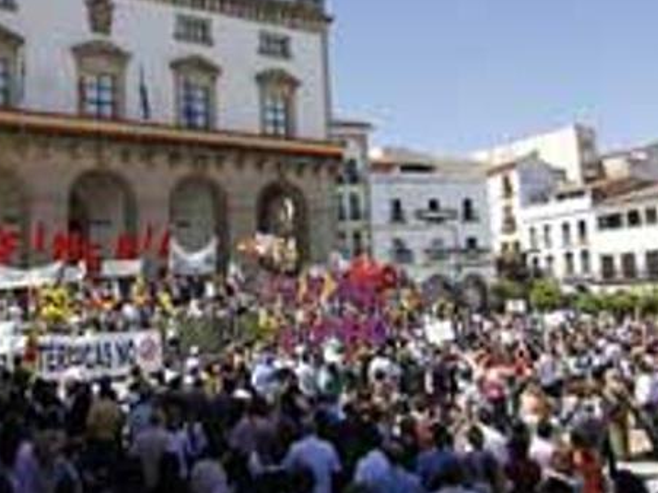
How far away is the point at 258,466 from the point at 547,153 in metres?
72.3

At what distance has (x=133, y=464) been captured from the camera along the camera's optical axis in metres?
7.64

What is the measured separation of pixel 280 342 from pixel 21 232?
44.1 ft

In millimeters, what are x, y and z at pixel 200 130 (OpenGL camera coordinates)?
(-5299, 4785, -38182)

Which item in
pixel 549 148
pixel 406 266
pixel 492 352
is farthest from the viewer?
pixel 549 148

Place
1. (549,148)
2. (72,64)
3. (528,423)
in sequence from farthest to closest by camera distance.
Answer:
(549,148)
(72,64)
(528,423)

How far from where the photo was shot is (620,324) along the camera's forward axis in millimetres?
36963

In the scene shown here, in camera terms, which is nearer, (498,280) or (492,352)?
(492,352)

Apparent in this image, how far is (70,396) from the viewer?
1115 cm

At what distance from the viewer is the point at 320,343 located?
2330 centimetres

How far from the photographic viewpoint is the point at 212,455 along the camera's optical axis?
8159 mm

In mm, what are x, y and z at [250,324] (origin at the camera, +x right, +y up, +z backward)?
(-2088, -2064, -24528)

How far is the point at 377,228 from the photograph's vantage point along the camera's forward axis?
60.5 metres

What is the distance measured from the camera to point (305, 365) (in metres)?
19.2

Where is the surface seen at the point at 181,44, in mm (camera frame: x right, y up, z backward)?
(-6164, 8451, -38689)

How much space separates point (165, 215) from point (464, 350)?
15.3 metres

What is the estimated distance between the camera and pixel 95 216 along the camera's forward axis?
3593 centimetres

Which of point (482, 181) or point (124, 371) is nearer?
point (124, 371)

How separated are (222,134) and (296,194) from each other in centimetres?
481

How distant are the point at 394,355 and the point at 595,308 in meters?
32.0

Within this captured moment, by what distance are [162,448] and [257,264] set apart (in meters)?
29.1

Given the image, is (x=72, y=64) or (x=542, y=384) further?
(x=72, y=64)

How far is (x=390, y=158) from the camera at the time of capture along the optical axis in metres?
64.1
